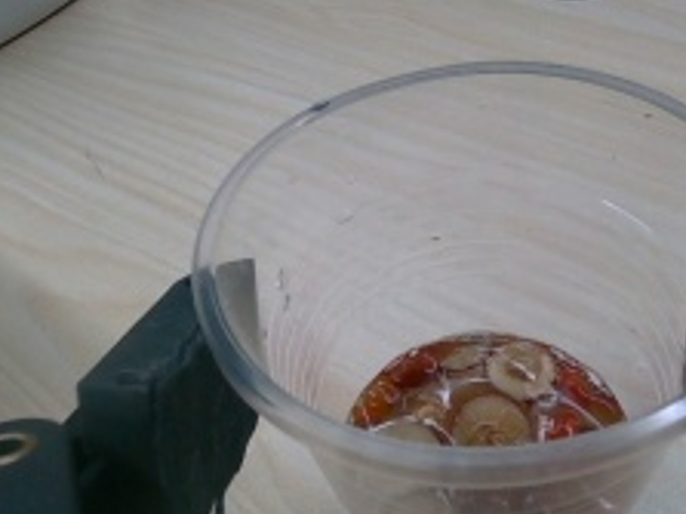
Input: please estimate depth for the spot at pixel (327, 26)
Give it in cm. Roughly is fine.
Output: 32 centimeters.
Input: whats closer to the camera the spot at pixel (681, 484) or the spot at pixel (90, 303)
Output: The spot at pixel (681, 484).
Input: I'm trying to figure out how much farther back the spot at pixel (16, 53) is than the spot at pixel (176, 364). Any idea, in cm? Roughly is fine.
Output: 26 centimeters.
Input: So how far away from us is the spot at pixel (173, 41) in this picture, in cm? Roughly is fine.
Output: 33 centimeters.
